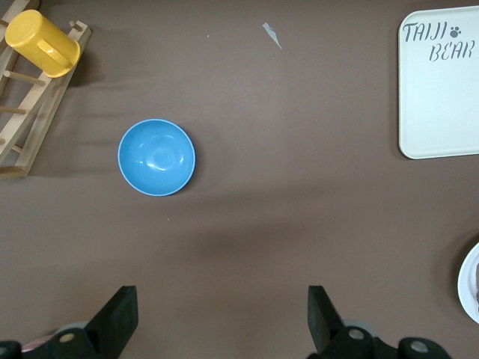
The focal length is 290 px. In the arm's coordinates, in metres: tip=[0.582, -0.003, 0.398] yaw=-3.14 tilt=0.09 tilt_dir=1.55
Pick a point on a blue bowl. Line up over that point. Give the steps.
Blue bowl: at (155, 149)
Spot straight below the gripper: (237, 178)
Error right in the image ~ -0.151 m
Error up in the image ~ 0.058 m
Image right, in the arm's axes = (cos(yaw), sin(yaw)) = (cos(-3.14), sin(-3.14)) = (-1.000, -0.002)
Image up, in the arm's axes = (-sin(yaw), cos(yaw)) = (0.002, -1.000)
Move = error right * image right + error up * image up = -0.151 * (-1.000, -0.002) + 0.058 * (0.002, -1.000) = (0.151, -0.058) m
Goal = tip + move = (0.582, -0.003) + (0.151, -0.058) = (0.733, -0.061) m
Length of the move = sqrt(0.151**2 + (-0.058)**2) = 0.162 m
Lined up before the move (within 0.02 m)? 0.162 >= 0.02, so no
